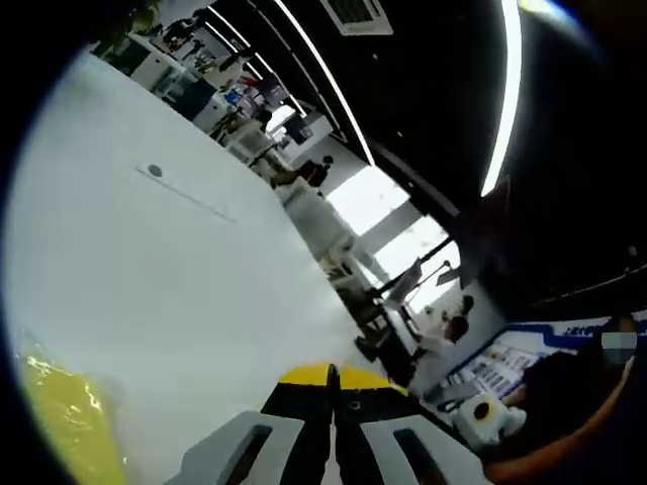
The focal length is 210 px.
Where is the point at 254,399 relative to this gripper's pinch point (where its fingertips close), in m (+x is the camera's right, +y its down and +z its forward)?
(-0.093, 0.110, 0.080)

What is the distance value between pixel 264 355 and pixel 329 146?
267.56 inches

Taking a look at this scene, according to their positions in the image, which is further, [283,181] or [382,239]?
[382,239]

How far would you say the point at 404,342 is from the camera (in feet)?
2.502

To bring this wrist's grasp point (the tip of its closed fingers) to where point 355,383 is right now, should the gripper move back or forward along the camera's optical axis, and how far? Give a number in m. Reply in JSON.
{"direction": "back", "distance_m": 0.040}

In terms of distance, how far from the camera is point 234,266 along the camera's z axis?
0.363 m

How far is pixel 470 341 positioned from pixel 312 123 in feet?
21.832

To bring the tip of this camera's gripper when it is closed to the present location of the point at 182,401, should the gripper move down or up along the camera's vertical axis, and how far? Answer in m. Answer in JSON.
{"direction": "down", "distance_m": 0.076}

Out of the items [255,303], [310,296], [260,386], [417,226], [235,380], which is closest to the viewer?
[235,380]

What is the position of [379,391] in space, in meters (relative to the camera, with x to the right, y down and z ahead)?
(0.018, 0.052, 0.076)

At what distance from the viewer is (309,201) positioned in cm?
106.8

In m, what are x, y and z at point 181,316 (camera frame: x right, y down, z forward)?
(-0.177, 0.061, 0.196)

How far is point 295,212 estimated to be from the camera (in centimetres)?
107.6

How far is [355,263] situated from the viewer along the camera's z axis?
2.302 meters

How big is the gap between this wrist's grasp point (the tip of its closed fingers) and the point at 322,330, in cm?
39.1

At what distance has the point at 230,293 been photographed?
308mm

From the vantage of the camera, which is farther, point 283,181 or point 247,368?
point 283,181

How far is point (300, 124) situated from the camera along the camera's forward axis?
2948mm

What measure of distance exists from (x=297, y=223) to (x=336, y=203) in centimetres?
465.5

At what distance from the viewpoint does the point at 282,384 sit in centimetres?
8.1

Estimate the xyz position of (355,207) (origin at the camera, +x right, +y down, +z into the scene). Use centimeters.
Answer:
(52.4, -143.6, 531.6)

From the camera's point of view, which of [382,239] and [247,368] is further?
[382,239]

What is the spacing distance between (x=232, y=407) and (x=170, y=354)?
85mm

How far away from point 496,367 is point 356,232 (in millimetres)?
4176

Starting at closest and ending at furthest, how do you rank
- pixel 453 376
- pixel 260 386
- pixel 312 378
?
1. pixel 312 378
2. pixel 260 386
3. pixel 453 376

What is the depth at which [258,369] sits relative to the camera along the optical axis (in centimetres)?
24.8

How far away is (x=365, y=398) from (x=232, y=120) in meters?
3.214
